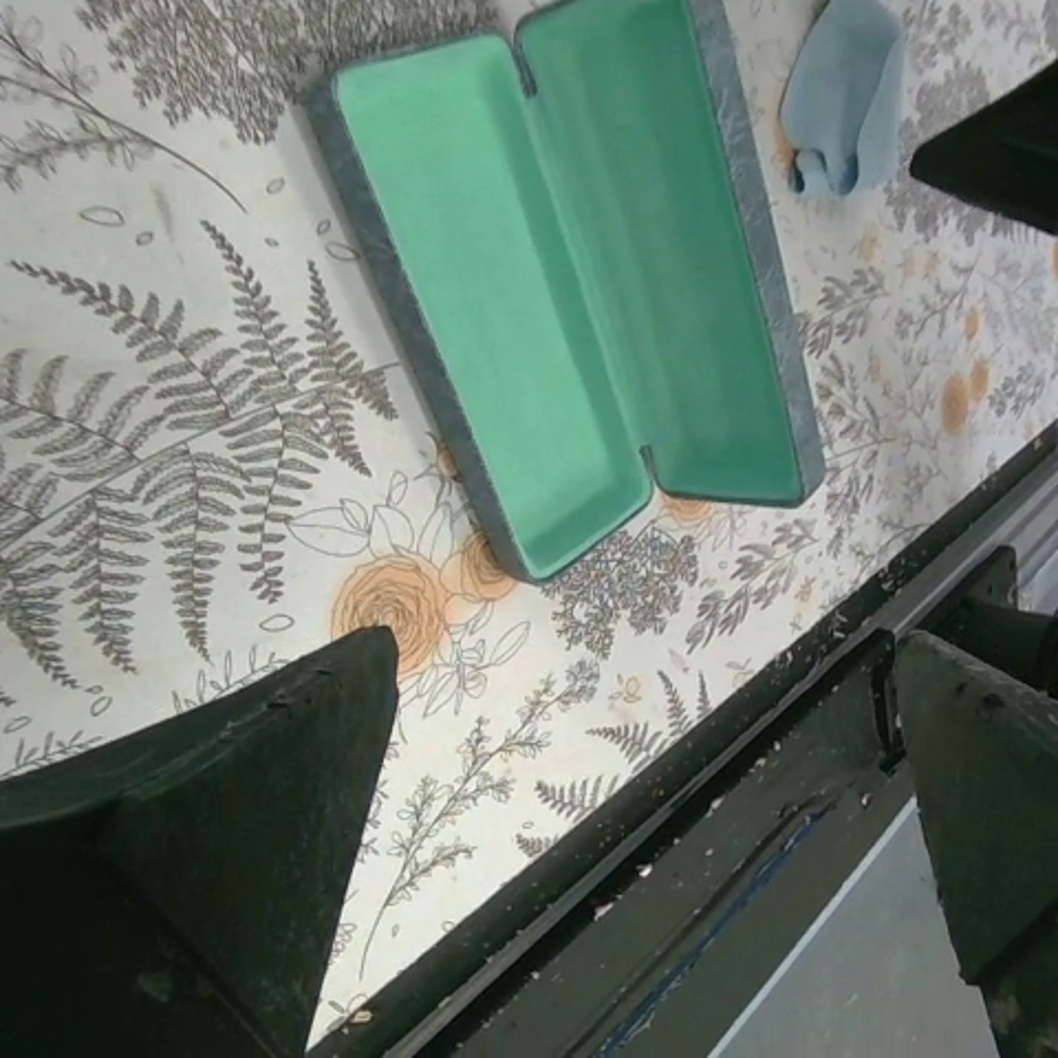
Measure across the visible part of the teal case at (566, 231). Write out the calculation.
True span ≈ 15.7 cm
Endpoints: (511, 44), (647, 500)
Apparent span = √((647 - 511)² + (500 - 44)²) = 476 px
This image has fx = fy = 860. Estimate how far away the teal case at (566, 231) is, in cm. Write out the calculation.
Depth = focal length · true span / apparent span = 860 · 15.7 / 476 = 28.4 cm
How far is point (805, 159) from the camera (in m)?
0.390
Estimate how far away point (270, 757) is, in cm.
10.1
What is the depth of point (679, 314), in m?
0.278
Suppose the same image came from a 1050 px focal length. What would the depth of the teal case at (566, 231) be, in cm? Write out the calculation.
Depth = focal length · true span / apparent span = 1050 · 15.7 / 476 = 34.6 cm
